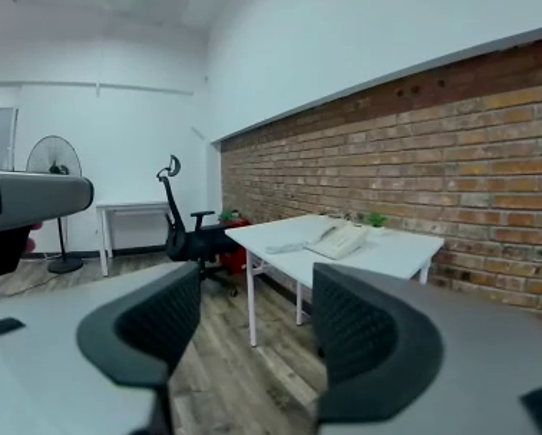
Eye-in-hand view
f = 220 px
**Is it pixel (x=132, y=141) or the telephone at (x=340, y=243) that's farther from the camera?**
Pixel (x=132, y=141).

**For this image, determine the depth of pixel (x=227, y=325). Give it in m. No need to be exact.**
Approx. 1.5 meters.

**What's the depth to pixel (x=284, y=214)? Give it in m. No need to be exact.**
Approx. 1.7 meters.

**Quick check: how far is pixel (x=227, y=325) from the telephone at (x=340, y=243)? Give it in m. No need to be exact.**
Approx. 1.1 meters.

**From this vantage point, how far off is pixel (x=118, y=170)? Give it in m. No need to be exact.**
Approx. 2.1 meters.

**So how far away from us is pixel (x=116, y=220) in this picture? Give it in m. No need to be exact.**
Approx. 2.2 meters.

**Pixel (x=323, y=313) to pixel (x=284, y=214), how far? Give it in m. No need to be exact.**
Approx. 1.6 meters.

**I want to know how far pixel (x=118, y=170) is from pixel (x=116, y=220). Give it in m. No need to be exact.**
Approx. 0.6 meters.

